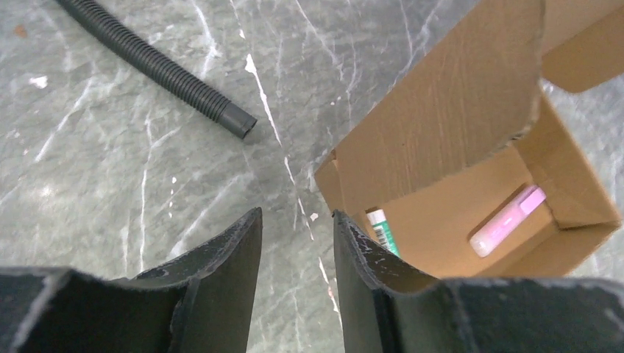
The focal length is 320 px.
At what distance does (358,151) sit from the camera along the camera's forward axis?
20.5 centimetres

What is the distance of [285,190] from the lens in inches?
11.71

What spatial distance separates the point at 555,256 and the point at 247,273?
0.357m

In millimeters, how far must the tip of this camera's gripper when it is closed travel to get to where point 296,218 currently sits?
146

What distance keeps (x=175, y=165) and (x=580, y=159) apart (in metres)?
0.397

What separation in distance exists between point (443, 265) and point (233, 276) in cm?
27.8

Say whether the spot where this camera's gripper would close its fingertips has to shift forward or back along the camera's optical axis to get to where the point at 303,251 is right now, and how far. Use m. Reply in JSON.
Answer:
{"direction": "forward", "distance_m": 0.139}

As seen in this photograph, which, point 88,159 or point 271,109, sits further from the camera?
point 271,109

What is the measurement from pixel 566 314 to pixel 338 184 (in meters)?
0.217

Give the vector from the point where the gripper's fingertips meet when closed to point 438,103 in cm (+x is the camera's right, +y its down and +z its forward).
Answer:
(5.7, -4.7, -2.4)

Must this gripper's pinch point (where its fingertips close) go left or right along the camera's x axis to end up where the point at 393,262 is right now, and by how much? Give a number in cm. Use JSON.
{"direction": "right", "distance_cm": 2.9}

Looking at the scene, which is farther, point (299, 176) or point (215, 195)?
point (299, 176)

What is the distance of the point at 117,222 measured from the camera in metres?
0.252

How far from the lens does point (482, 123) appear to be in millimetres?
102

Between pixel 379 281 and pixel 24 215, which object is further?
pixel 24 215

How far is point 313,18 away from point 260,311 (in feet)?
1.013

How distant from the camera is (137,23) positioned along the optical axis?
29.8 cm

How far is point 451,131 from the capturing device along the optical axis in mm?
119

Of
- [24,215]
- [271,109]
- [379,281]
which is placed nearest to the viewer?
[379,281]

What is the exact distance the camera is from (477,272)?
1.068 ft

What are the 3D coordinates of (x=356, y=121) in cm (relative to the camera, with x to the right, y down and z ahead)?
(4.8, -6.0, 33.8)

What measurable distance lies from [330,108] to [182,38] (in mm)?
160

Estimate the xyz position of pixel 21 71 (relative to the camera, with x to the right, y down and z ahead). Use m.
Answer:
(-0.239, -0.088, 0.259)

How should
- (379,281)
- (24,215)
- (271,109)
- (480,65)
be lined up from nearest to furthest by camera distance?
(379,281), (480,65), (24,215), (271,109)

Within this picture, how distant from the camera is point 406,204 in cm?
31.8

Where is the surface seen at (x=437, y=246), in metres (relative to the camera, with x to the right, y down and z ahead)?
(0.127, 0.068, 0.318)

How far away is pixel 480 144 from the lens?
4.04 inches
